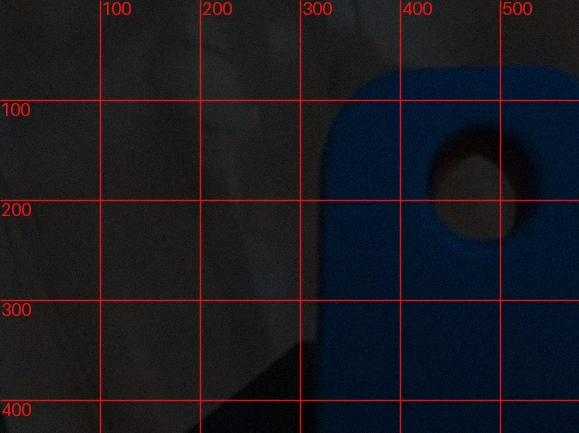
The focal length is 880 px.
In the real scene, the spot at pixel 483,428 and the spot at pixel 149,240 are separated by 232 millimetres, point to point.
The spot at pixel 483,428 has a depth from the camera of 75 millimetres.
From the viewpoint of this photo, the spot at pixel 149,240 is 297 millimetres away.
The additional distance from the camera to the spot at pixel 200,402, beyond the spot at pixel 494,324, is 225 millimetres.
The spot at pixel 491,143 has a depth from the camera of 87 millimetres.
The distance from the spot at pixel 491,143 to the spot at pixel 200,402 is 233 millimetres.
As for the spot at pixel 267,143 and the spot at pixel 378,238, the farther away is the spot at pixel 267,143.
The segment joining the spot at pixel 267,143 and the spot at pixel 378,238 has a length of 210 millimetres.
